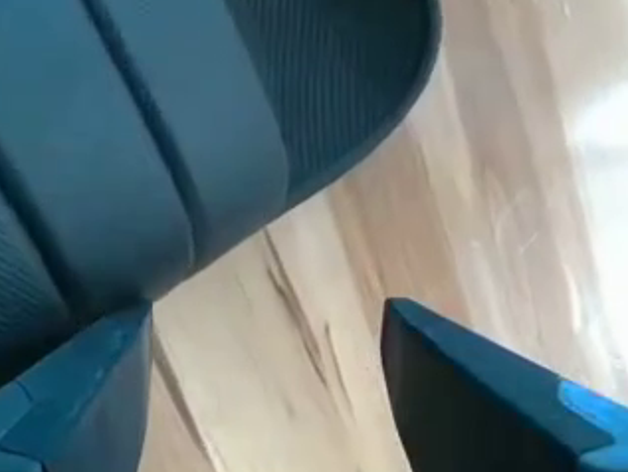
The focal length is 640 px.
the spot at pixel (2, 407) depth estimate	64 mm
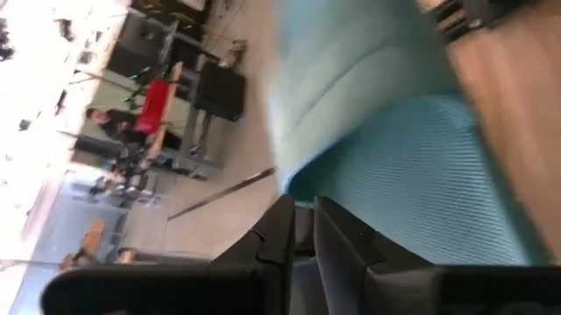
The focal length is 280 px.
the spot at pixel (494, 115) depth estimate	378 mm
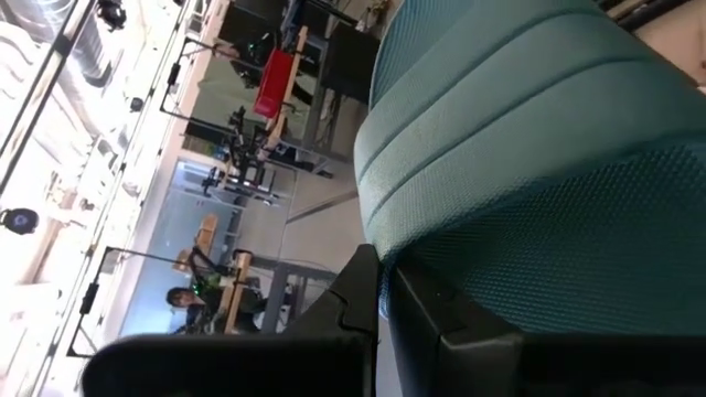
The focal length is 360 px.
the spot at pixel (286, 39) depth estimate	3619 mm
